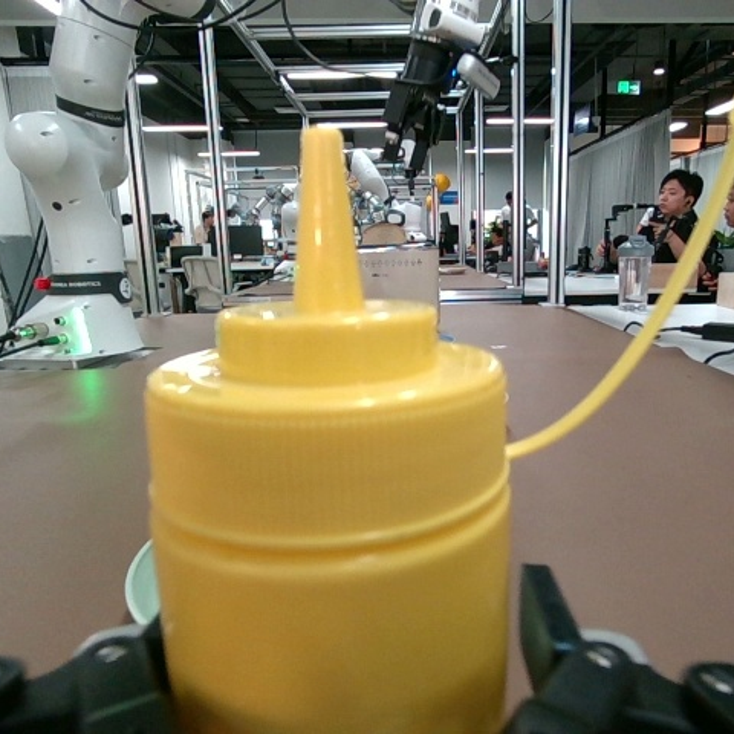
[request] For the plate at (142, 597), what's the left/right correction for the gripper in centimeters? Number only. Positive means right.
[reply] -12.1
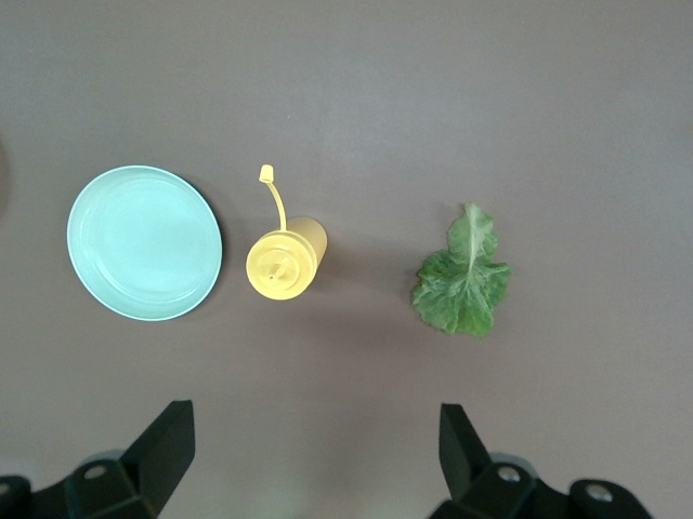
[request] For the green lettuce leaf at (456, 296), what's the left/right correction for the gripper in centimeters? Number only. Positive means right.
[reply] 15.2
